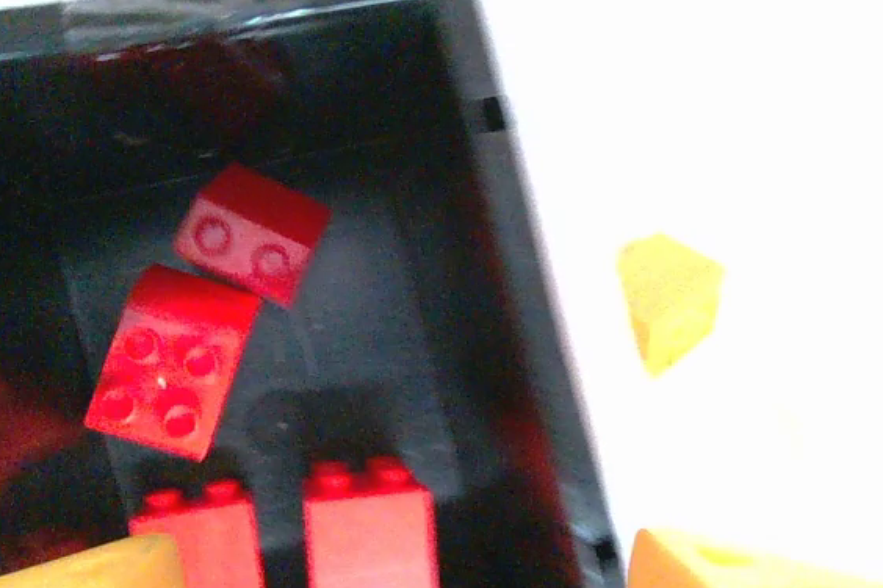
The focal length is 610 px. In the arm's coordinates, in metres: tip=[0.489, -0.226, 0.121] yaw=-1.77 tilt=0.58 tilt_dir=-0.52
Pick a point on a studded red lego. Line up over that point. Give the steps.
Studded red lego: pixel (370, 521)
Where the gripper would land: (355, 494)
Gap right in the image ≈ 0.004 m
Gap up in the image ≈ -0.007 m
Image right, in the arm's axes = (cos(yaw), sin(yaw)) = (cos(-1.77), sin(-1.77)) = (-0.198, -0.980)
Image up, in the arm's axes = (-sin(yaw), cos(yaw)) = (0.980, -0.198)
Move = gap right × image right + gap up × image up = 0.004 × (-0.198, -0.980) + (-0.007) × (0.980, -0.198) = (-0.008, -0.003) m
Target = tip + move = (0.489, -0.226) + (-0.008, -0.003) = (0.481, -0.229) m
Length of the move = √((-0.008)² + (-0.003)²) = 0.009 m
Lined up to begin with (within 0.02 m)? 0.009 < 0.02, so yes
